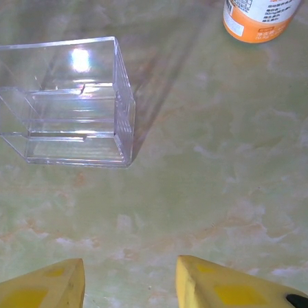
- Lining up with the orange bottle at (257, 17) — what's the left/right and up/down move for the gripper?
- Right: 9.2 centimetres and up: 8.9 centimetres.
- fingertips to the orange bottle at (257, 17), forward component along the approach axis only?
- 14.5 centimetres.
